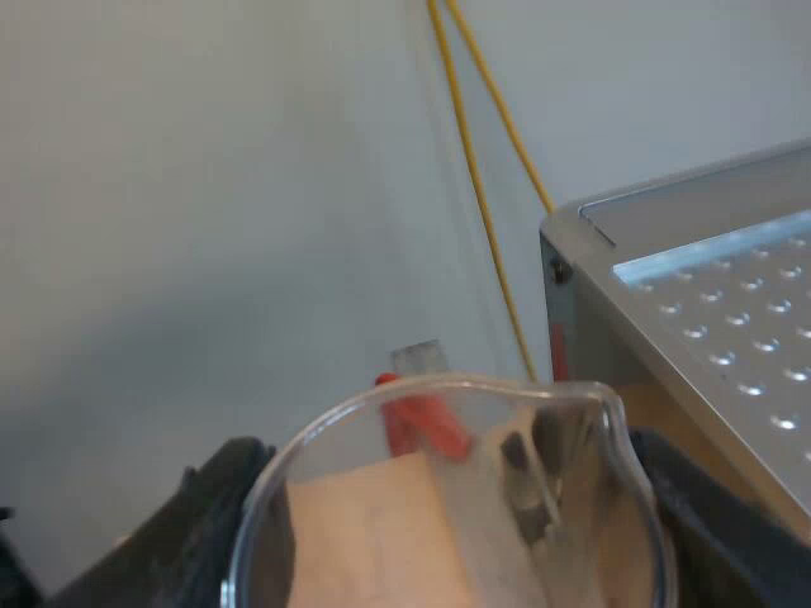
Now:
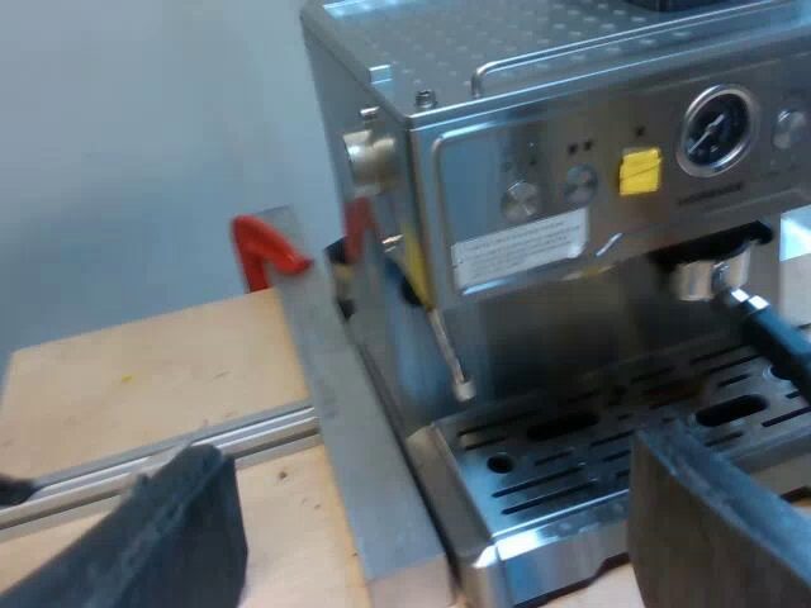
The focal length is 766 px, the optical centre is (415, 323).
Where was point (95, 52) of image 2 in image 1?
[199, 152]
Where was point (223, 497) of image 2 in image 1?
on the gripper
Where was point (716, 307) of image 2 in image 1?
out of view
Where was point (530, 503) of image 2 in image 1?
out of view
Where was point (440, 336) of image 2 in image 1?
out of view
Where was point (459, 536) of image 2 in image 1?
out of view
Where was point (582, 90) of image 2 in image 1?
out of view
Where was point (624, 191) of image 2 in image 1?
out of view
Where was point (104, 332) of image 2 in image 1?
hidden
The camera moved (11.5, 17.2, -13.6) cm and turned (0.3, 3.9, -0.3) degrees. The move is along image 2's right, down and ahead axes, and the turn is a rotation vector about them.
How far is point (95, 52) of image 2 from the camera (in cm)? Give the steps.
In image 1: (199, 152)
Lens distortion: small
With the camera's turn undone = (199, 152) rotated by (-0.3, -3.9, 0.3) degrees = (143, 151)
Parallax in y = 151 − 52 = 99 px
Pixels from centre = 151 − 323 = -172 px
Depth = (focal length × move down − pixels from centre × move ahead) ÷ parallax = (766 × 17.2 − (-172) × (-13.6)) ÷ 99 = (13175.2 − 2339.2) ÷ 99 = 10836 ÷ 99 = 109.5 cm
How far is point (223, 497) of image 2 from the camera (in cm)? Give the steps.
In image 1: it moves with the camera, so can't triangulate
Estimated depth ≈ 10.8 cm
